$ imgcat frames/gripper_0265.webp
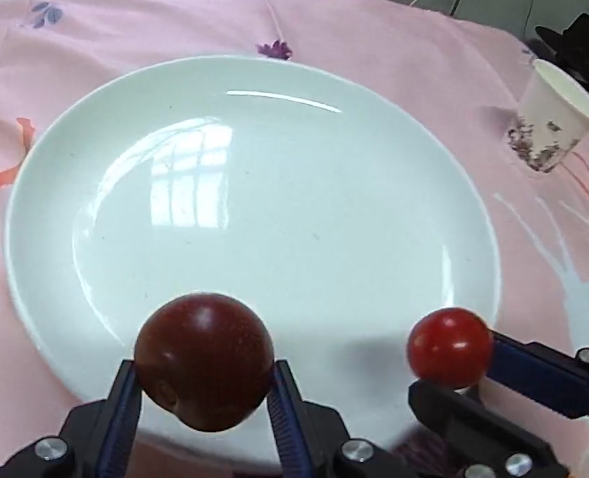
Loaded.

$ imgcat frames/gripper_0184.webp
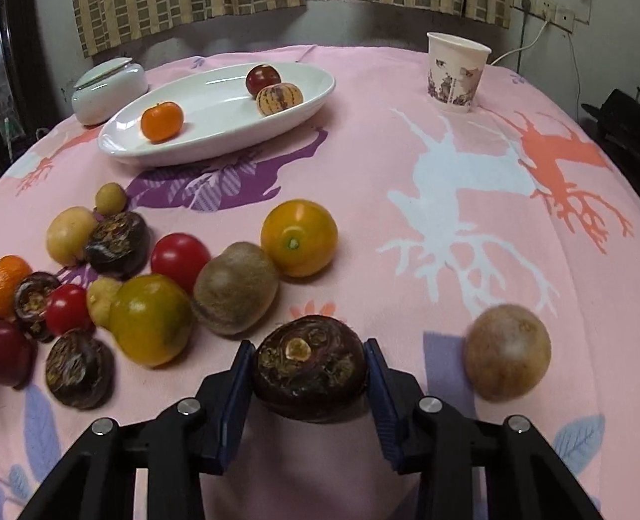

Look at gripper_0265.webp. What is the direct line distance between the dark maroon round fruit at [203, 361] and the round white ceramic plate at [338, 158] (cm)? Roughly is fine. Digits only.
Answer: 19
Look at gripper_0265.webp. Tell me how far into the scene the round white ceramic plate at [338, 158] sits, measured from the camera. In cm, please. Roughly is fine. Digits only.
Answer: 27
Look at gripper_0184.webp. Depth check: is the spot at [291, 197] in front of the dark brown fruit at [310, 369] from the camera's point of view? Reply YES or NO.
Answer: NO
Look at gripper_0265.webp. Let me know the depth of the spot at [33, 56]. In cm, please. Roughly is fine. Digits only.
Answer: 27
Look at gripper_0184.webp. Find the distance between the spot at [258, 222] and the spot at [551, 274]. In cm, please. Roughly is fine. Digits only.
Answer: 18
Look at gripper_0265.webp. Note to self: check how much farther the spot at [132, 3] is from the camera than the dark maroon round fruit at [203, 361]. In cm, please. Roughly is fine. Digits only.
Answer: 24
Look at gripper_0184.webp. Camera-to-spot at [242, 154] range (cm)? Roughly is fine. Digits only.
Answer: 24
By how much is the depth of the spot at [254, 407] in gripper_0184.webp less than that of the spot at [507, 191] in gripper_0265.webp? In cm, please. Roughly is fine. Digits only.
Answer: 19
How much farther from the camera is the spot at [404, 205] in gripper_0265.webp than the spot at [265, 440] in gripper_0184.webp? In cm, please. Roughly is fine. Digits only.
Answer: 15
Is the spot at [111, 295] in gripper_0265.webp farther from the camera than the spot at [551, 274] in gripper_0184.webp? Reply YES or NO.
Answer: YES
